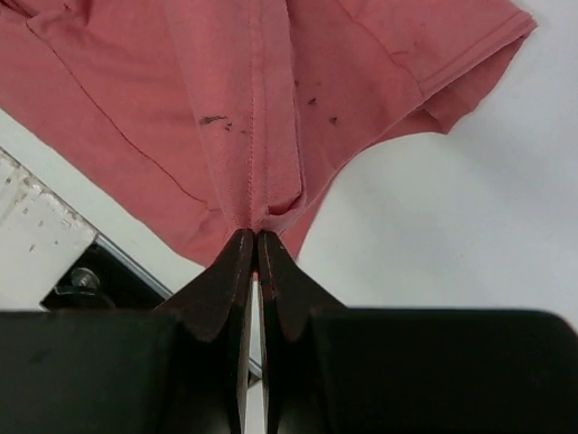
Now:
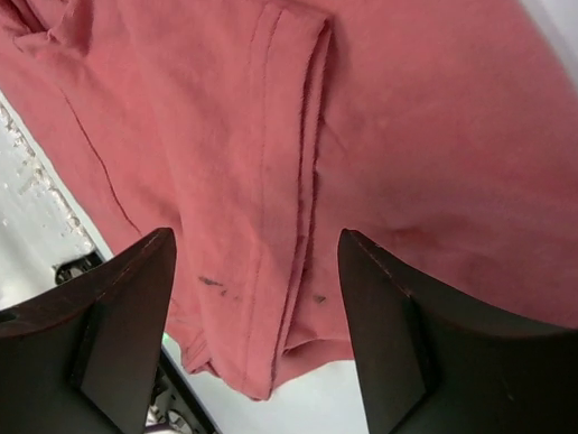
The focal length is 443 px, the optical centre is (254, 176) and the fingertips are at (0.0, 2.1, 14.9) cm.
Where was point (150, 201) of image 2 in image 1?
[162, 122]
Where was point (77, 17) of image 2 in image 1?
out of view
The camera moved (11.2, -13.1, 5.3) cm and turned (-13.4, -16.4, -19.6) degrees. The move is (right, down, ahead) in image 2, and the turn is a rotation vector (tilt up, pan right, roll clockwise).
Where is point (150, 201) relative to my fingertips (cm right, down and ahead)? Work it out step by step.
In image 1: (162, 122)
Lens distortion: small
With the camera's turn undone = (162, 122) rotated by (13.4, 16.4, 19.6) degrees = (330, 7)
Disparity in y = 7 − 201 = -194 px
Pixels from centre = 7 − 176 = -169 px
Depth = (focal length × move down − pixels from centre × move ahead) ÷ disparity = (443 × (-13.1) − (-169) × 5.3) ÷ (-194) = (-5803.3 − (-895.7)) ÷ (-194) = -4907.6 ÷ (-194) = 25.3 cm
Right of the camera = (x − centre x) × depth ÷ focal length = (150 − 254) × 25.3 ÷ 443 = -5.9 cm
Down from the camera = (y − centre y) × depth ÷ focal length = (201 − 176) × 25.3 ÷ 443 = 1.4 cm
From the fingertips = (right, down, depth) − fingertips = (-5.9, 1.4, 25.3) − (0.0, 2.1, 14.9) = (-5.9, -0.7, 10.4) cm
Between the fingers? no
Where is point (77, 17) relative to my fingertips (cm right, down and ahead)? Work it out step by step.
In image 1: out of view, so can't triangulate
Depth ≈ 21.3 cm
Right of the camera = (x − centre x) × depth ÷ focal length = (77 − 254) × 21.3 ÷ 443 = -8.5 cm
Down from the camera = (y − centre y) × depth ÷ focal length = (17 − 176) × 21.3 ÷ 443 = -7.6 cm
From the fingertips = (right, down, depth) − fingertips = (-8.5, -7.6, 21.3) − (0.0, 2.1, 14.9) = (-8.5, -9.7, 6.4) cm
Between the fingers? no
